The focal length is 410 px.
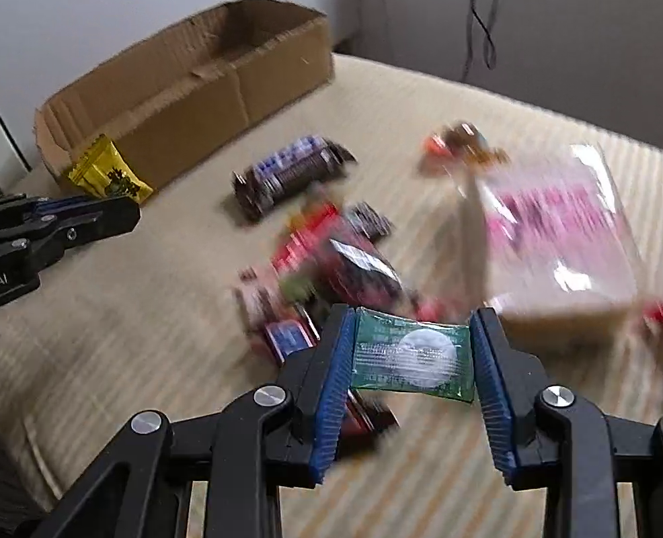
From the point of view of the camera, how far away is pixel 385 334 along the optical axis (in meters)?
0.120

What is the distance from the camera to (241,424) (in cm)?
7.6

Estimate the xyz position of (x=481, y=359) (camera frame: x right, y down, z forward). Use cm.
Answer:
(3.6, 2.3, 9.7)

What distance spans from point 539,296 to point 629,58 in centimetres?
50.7

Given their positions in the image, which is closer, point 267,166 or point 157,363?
point 157,363

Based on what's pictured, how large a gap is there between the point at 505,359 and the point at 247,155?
260 mm

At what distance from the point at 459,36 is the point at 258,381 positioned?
0.629 metres

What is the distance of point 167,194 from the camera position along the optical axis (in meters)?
0.291

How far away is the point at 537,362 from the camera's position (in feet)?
0.289

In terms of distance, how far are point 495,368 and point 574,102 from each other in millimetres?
618

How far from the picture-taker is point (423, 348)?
11.7 cm

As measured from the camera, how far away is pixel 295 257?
201 mm

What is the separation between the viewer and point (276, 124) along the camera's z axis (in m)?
0.321

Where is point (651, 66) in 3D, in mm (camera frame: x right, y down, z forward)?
(439, -276, 397)

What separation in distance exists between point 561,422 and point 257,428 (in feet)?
0.189

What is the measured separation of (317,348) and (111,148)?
152 mm

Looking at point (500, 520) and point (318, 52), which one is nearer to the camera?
point (500, 520)

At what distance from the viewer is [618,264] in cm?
15.8

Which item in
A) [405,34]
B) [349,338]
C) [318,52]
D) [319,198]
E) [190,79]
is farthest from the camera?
[405,34]

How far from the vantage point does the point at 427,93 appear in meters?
0.315

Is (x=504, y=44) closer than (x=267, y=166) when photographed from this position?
No

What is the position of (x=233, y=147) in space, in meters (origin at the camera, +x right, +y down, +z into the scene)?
(-0.080, -0.093, 0.312)

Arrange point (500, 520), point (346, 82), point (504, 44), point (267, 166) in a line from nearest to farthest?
point (500, 520) < point (267, 166) < point (346, 82) < point (504, 44)
